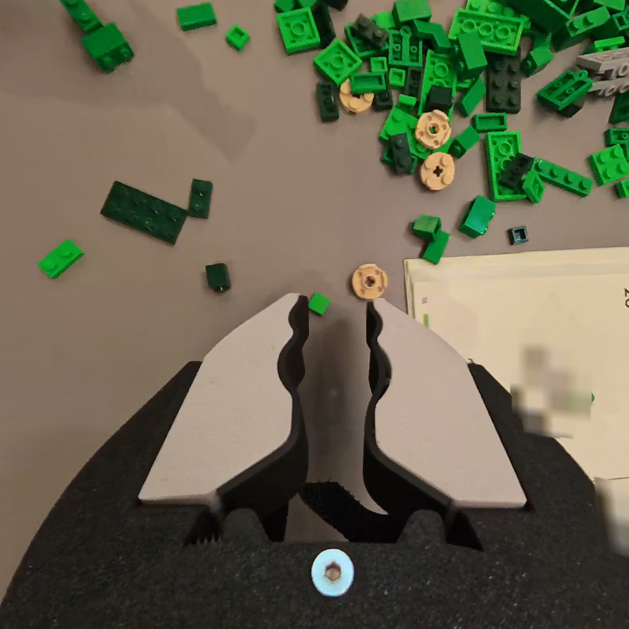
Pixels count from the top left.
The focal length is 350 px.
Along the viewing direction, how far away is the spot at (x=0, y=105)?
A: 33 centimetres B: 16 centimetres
B
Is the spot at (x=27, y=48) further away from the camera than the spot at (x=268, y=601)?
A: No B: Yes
B
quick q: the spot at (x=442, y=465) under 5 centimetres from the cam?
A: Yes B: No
B
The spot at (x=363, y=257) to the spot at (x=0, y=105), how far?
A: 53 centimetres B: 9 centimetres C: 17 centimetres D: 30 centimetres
C
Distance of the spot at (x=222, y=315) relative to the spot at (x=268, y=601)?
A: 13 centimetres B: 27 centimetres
A
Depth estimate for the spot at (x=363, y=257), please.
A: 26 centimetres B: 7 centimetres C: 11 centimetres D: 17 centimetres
D
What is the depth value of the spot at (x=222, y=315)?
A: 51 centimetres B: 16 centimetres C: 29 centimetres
B
